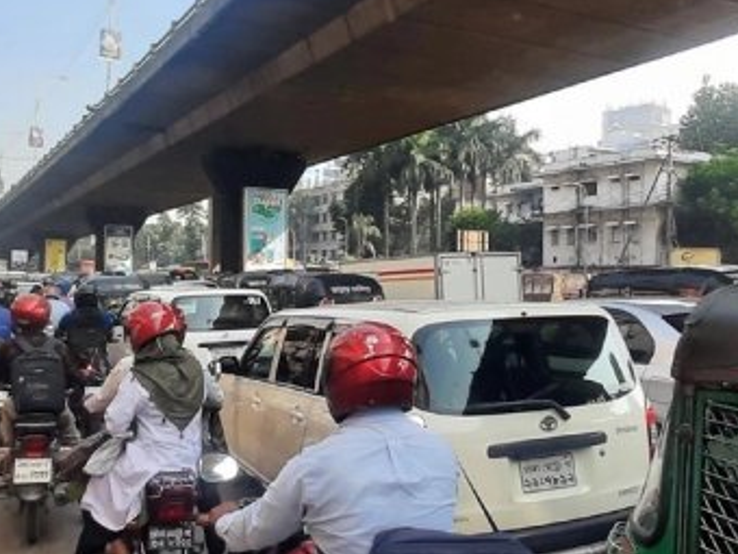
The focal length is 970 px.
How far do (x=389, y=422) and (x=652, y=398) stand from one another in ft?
18.2

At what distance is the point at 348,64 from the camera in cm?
1968

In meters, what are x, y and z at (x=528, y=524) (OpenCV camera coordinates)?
(0.77, 1.19, 4.69)

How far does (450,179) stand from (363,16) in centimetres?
4078

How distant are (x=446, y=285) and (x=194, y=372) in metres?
20.0

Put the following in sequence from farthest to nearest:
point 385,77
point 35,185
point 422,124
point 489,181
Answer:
point 489,181 → point 35,185 → point 422,124 → point 385,77

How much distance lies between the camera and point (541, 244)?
7443cm

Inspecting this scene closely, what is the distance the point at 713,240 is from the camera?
5706 centimetres

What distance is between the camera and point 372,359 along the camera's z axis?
9.17ft

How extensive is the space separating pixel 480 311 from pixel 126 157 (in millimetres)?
34500

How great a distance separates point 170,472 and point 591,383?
2.16 m

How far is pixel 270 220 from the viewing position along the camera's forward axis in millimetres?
32625

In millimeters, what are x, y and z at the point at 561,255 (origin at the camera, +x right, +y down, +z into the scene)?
(14270, -1611, 71240)

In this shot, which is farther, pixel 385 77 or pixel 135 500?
pixel 385 77

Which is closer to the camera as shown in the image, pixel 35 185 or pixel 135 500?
pixel 135 500

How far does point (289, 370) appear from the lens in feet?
19.5

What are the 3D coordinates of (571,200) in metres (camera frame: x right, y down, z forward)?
(15.02, -5.62, 70.79)

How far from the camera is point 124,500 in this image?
4.91 metres

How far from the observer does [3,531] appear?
22.9ft

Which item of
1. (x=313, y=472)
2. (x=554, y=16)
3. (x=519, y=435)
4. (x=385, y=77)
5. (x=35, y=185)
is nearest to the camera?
(x=313, y=472)

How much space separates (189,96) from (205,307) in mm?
16263

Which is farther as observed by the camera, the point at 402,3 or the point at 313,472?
the point at 402,3

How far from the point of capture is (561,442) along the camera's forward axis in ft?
15.7
